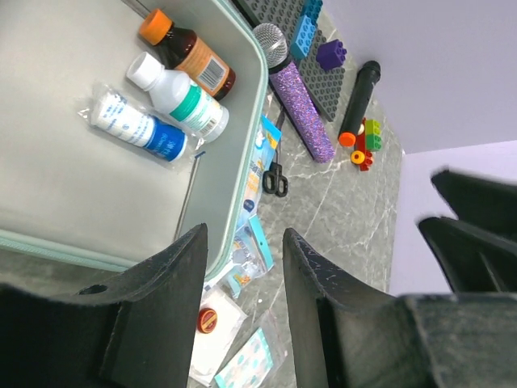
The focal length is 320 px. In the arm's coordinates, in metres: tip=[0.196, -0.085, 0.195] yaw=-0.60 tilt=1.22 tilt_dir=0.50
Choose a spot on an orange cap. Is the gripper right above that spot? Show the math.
Orange cap: pixel (157, 23)
Spot straight below the gripper: (84, 230)
Gap right in the image ≈ 0.034 m
Gap up in the image ≈ 0.188 m
Image right, in the arm's axes = (cos(yaw), sin(yaw)) = (cos(-0.60), sin(-0.60)) = (0.825, -0.565)
Image up, in the arm's axes = (-sin(yaw), cos(yaw)) = (0.565, 0.825)
Move = gap right × image right + gap up × image up = 0.034 × (0.825, -0.565) + 0.188 × (0.565, 0.825) = (0.134, 0.136) m
Goal = tip + move = (0.196, -0.085) + (0.134, 0.136) = (0.330, 0.051) m
Length of the move = √(0.134² + 0.136²) = 0.191 m
Lined up (within 0.02 m)? 0.191 ≥ 0.02, so no
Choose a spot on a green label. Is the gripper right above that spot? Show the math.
Green label: pixel (183, 109)
Spot straight below the gripper: (84, 230)
Gap right in the image ≈ 0.066 m
Gap up in the image ≈ 0.116 m
Image right, in the arm's axes = (cos(yaw), sin(yaw)) = (cos(-0.60), sin(-0.60)) = (0.825, -0.565)
Image up, in the arm's axes = (-sin(yaw), cos(yaw)) = (0.565, 0.825)
Move = gap right × image right + gap up × image up = 0.066 × (0.825, -0.565) + 0.116 × (0.565, 0.825) = (0.120, 0.058) m
Goal = tip + move = (0.196, -0.085) + (0.120, 0.058) = (0.316, -0.027) m
Length of the move = √(0.120² + 0.058²) = 0.133 m
Lined up (within 0.02 m)? 0.133 ≥ 0.02, so no
